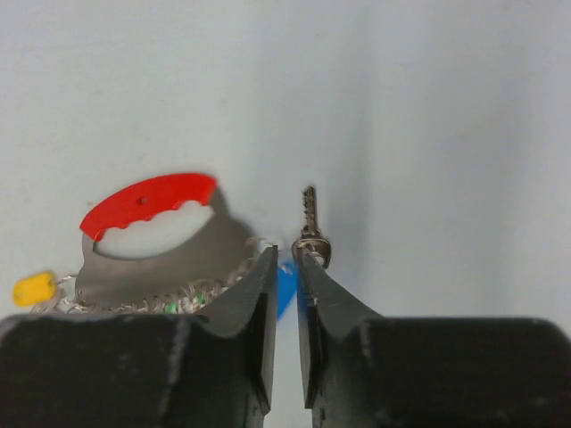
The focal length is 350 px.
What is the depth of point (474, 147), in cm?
20.0
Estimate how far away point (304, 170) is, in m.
0.226
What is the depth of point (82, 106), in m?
0.273
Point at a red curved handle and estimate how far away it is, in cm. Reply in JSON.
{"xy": [152, 196], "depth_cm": 25.6}
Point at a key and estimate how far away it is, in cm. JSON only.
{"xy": [312, 240], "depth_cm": 22.4}
